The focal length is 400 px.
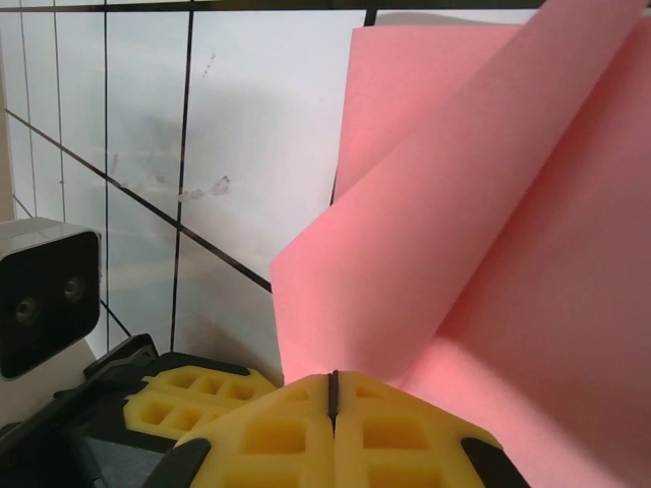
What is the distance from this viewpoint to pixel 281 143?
0.143 m

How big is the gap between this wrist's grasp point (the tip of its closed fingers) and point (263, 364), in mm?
82

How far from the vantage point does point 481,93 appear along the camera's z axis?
90 mm

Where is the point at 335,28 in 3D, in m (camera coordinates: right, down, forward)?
(0.003, -0.066, 0.120)

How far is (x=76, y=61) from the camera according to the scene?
275 millimetres

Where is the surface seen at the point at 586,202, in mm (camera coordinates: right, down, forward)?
(54, -9, 82)

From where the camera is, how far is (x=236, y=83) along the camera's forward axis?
6.15 inches

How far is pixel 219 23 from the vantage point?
159 mm

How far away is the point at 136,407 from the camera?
0.138 m

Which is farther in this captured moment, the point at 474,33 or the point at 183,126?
the point at 183,126

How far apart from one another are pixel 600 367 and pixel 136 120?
0.234 m

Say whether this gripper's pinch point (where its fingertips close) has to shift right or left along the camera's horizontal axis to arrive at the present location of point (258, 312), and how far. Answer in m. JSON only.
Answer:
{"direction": "left", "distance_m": 0.029}

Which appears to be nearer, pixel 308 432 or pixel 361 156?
pixel 308 432

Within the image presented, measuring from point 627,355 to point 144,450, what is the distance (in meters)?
0.128

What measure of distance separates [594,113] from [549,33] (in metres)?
0.019

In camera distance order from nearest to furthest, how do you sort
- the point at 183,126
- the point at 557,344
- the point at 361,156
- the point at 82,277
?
the point at 557,344 < the point at 361,156 < the point at 82,277 < the point at 183,126

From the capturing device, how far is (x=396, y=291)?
4.51 inches

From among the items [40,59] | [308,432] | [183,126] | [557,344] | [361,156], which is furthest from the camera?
[40,59]

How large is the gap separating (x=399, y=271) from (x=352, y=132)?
0.144 ft

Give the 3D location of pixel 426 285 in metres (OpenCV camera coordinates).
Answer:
(0.028, 0.010, 0.109)

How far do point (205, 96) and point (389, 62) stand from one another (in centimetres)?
9.4

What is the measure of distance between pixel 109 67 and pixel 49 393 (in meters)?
0.187

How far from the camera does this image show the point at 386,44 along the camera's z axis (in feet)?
0.358

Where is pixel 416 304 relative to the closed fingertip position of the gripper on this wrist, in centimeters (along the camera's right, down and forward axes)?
(2.3, -1.9, 1.9)

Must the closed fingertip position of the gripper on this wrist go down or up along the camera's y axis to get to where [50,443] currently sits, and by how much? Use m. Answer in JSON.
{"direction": "down", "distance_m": 0.030}

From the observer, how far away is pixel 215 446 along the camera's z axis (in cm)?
6.1

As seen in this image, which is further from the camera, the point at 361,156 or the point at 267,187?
the point at 267,187
